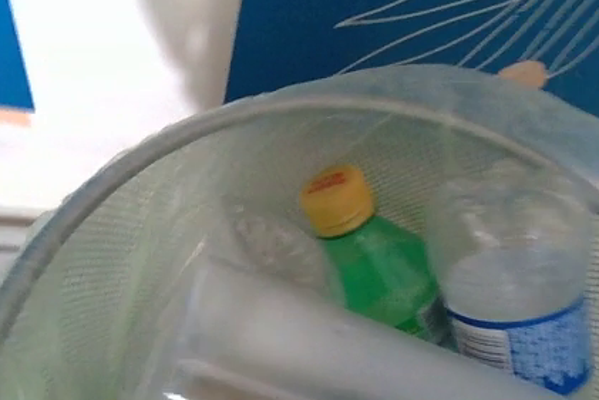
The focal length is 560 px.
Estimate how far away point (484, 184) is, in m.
0.234
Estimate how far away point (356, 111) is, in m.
0.223
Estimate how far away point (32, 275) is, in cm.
16.4
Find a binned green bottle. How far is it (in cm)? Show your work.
Position in the image: (379, 256)
Endpoints: (339, 275), (420, 240)
Span in pixels = √((420 − 339)² + (275 − 240)²) = 88 px
True span ≈ 4.0 cm
Depth = focal length × true span / span in pixels = 560 × 4.0 / 88 = 25.5 cm
